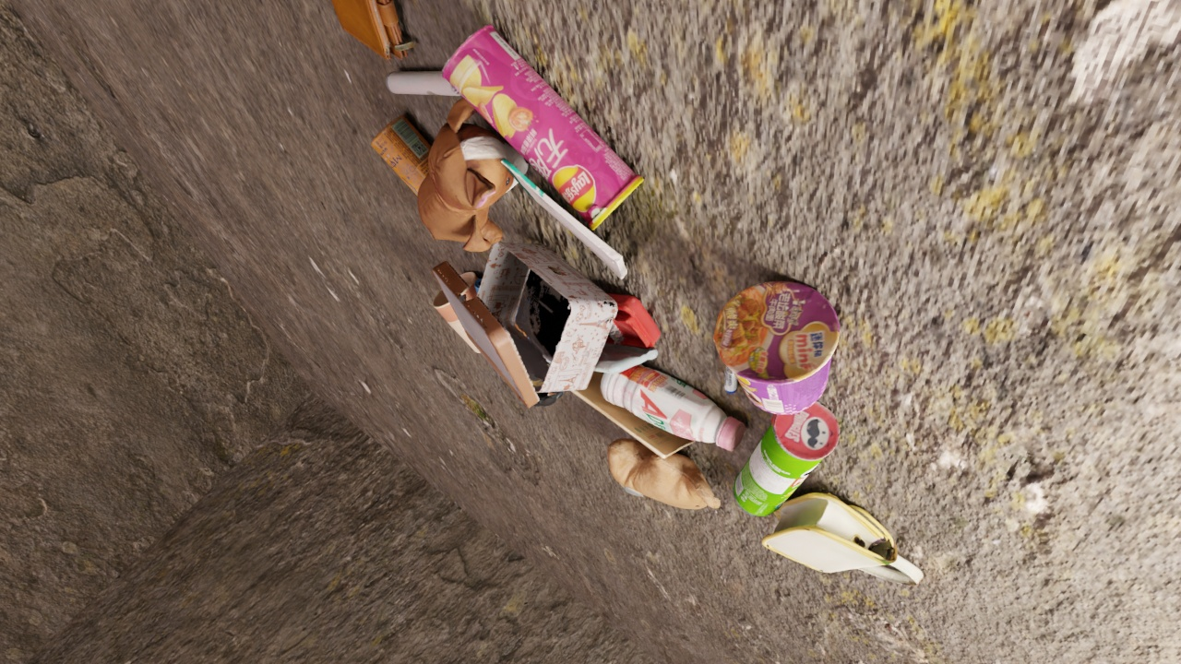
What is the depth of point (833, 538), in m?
1.051
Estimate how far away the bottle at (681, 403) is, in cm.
111.0
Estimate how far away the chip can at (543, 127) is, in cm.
82.7
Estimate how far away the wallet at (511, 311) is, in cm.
125.1
